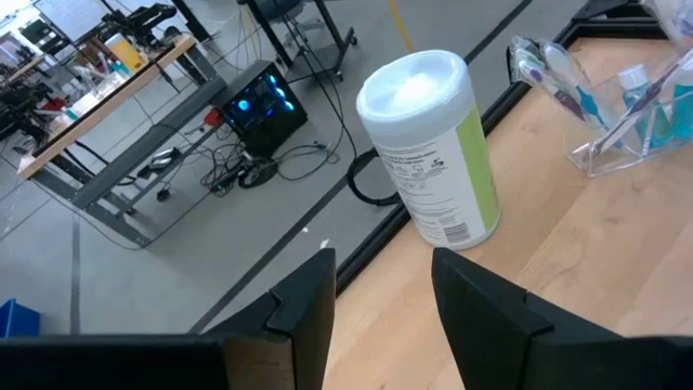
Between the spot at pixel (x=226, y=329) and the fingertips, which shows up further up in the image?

The fingertips.

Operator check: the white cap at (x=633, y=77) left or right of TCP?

Right.

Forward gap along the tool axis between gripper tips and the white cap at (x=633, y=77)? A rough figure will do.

28 cm.

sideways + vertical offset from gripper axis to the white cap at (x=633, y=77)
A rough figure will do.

28 cm to the right; 5 cm up.

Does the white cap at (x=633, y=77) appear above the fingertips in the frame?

Yes.

